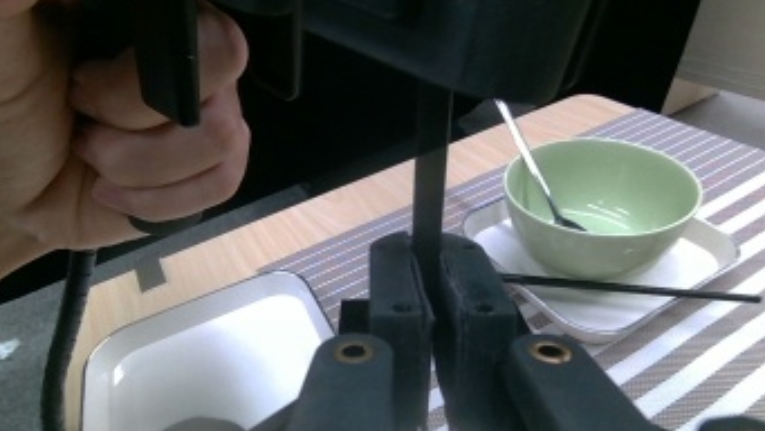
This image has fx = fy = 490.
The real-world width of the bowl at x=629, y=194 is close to 0.112 m.
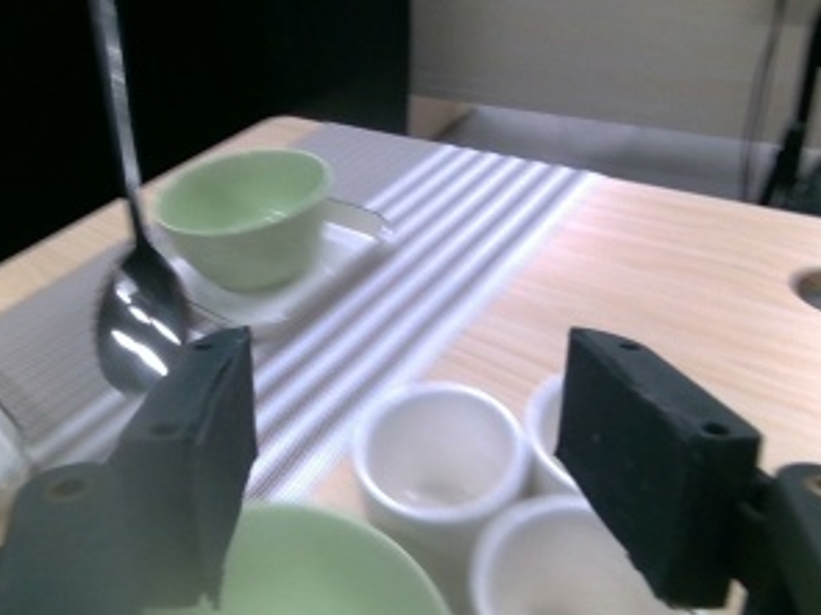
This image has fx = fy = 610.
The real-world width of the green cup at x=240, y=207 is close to 0.111 m.
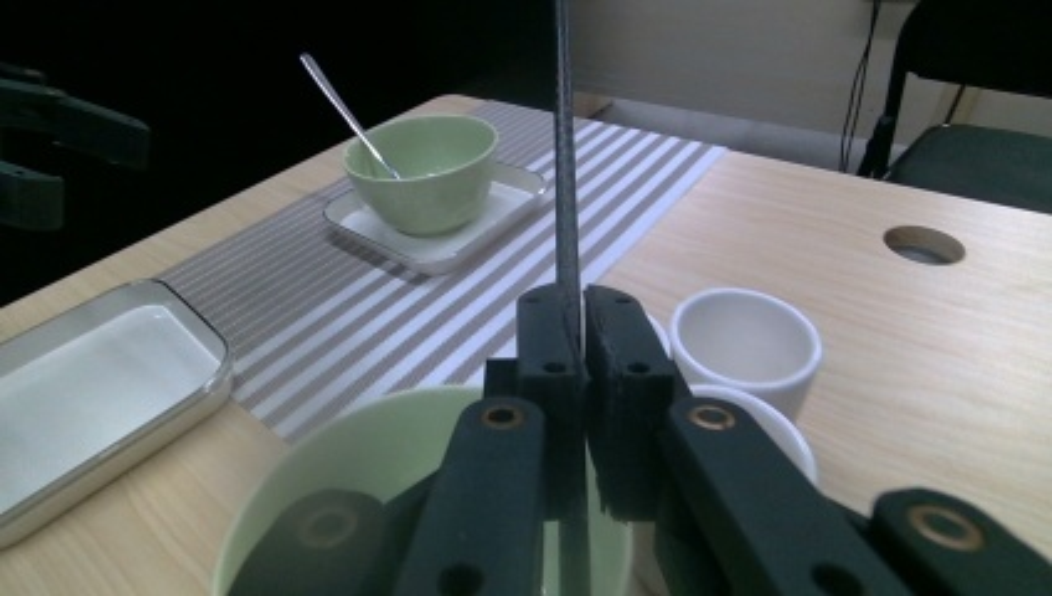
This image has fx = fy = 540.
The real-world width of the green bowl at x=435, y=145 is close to 0.105 m.
